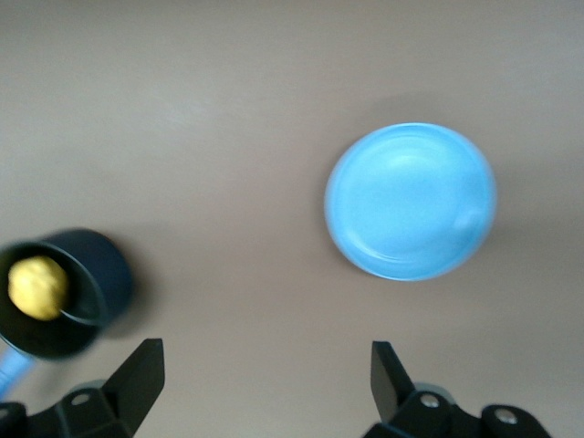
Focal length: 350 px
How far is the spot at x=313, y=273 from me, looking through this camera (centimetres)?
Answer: 49.6 centimetres.
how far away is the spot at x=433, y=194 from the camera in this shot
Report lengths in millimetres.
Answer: 449 millimetres.
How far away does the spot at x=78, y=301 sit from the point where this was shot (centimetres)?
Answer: 51.1 centimetres.
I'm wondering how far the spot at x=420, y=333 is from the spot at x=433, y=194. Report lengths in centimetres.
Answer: 20.0 centimetres.
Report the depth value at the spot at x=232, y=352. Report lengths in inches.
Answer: 21.2 inches.
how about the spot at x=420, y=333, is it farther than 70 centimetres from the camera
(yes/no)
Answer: No.
